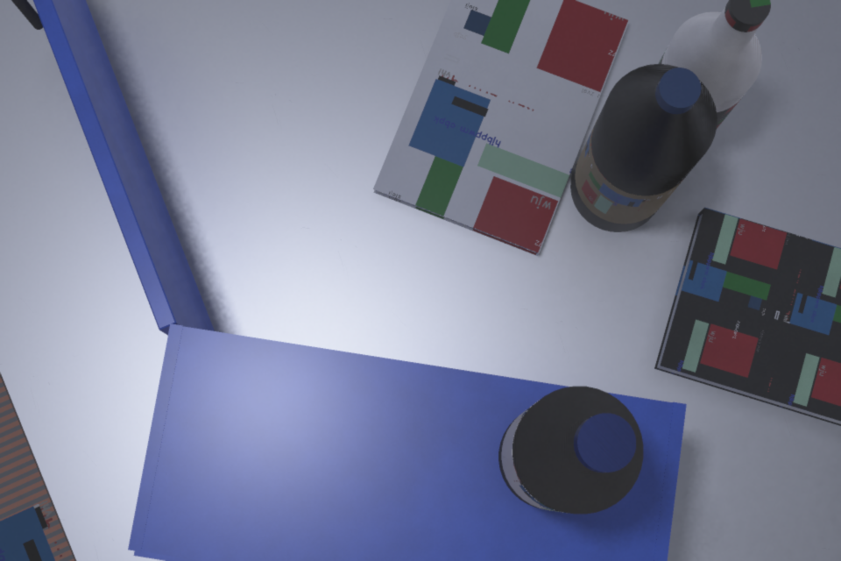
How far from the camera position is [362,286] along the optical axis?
4.045 ft

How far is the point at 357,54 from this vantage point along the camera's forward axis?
1.269 meters

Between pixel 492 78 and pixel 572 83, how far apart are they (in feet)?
0.249

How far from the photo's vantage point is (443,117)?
48.94 inches

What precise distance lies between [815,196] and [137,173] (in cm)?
62.9

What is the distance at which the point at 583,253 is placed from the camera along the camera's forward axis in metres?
1.238

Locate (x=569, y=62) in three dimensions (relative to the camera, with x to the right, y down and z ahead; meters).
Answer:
(0.142, -0.207, 1.251)

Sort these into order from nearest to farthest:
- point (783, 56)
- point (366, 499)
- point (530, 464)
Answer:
point (530, 464) → point (366, 499) → point (783, 56)

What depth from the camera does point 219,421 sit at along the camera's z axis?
3.185ft

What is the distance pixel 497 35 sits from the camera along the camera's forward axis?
1256 mm

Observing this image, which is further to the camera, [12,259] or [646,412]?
[12,259]

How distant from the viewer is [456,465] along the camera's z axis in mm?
966

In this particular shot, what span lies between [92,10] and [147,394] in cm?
37.7

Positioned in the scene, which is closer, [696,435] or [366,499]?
[366,499]

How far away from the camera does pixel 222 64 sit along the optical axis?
1267 millimetres

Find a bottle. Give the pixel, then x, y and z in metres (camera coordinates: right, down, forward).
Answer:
(572, 451), at (0.081, 0.091, 0.699)

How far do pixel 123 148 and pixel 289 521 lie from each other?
35.2cm

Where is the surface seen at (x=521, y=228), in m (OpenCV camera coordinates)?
(0.094, -0.049, 1.226)
